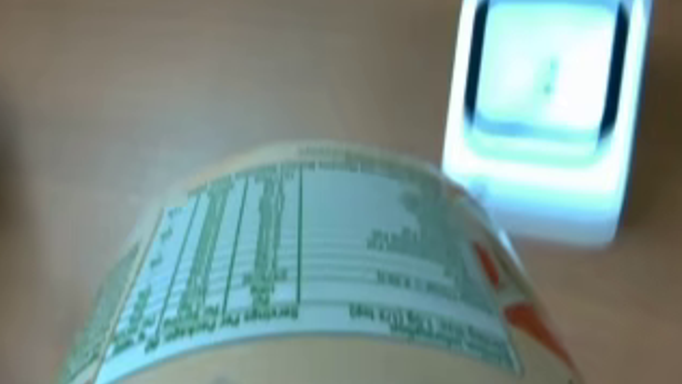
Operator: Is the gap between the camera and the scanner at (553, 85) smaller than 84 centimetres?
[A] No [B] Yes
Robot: B
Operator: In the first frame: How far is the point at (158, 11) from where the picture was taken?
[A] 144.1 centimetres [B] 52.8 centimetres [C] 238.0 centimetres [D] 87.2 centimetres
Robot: B
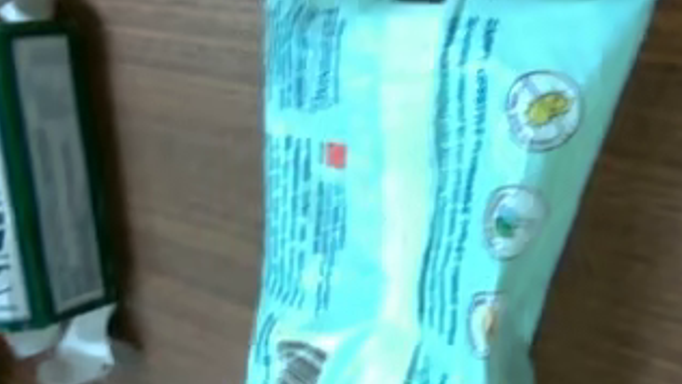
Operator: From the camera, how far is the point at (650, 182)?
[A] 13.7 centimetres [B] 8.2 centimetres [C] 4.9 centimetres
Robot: A
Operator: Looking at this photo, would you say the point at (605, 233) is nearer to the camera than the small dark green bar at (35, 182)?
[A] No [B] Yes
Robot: B
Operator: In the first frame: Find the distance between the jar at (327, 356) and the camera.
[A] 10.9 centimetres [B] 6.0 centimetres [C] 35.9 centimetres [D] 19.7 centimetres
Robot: B
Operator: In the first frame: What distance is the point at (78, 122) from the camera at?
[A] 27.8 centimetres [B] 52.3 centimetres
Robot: B
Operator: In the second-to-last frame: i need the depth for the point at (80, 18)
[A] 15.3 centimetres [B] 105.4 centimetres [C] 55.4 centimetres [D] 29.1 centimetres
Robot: C
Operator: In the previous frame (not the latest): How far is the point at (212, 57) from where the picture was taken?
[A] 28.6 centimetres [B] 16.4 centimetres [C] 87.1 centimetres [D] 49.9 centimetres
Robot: D
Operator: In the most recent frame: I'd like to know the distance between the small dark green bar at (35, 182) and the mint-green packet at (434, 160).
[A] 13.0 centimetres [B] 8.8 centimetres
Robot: A
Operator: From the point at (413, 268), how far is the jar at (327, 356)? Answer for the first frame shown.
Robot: 1.7 centimetres.
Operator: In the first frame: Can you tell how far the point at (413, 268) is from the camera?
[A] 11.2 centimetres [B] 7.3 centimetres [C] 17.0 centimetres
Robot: B
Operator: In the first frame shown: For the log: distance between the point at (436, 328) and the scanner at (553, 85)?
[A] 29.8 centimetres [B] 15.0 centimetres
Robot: A
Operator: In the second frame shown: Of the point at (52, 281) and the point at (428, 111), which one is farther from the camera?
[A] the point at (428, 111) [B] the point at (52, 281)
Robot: B
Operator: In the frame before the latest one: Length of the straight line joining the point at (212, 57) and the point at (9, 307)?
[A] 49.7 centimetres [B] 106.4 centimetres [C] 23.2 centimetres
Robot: C
